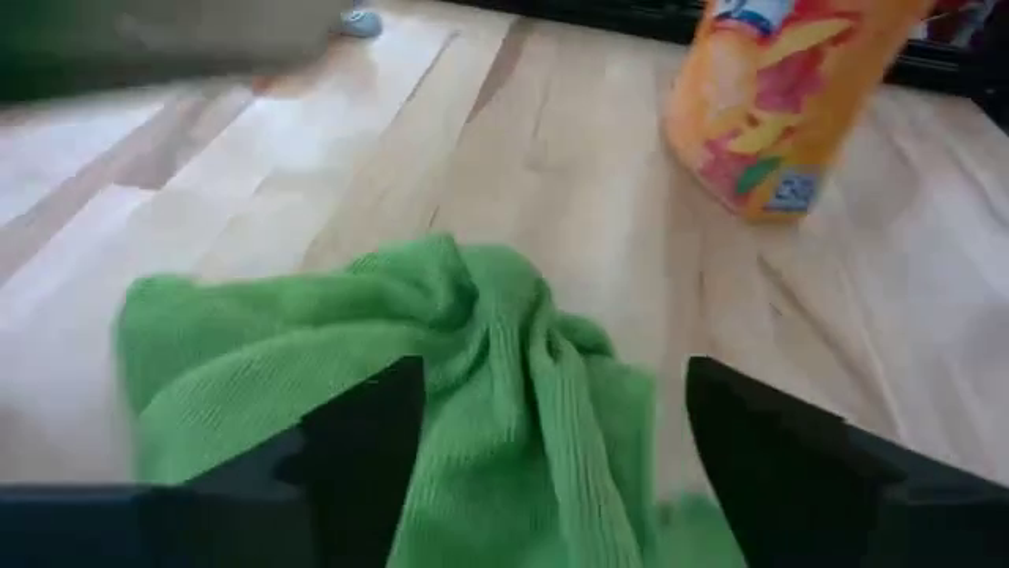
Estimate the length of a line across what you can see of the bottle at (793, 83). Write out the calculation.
Real size ≈ 10.4 cm
Opposite edges: (699, 27), (853, 119)
Size in pixels = √((853 − 699)² + (119 − 27)²) = 179 px
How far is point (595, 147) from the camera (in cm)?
35.7
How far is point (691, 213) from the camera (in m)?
0.31
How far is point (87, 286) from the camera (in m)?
0.24
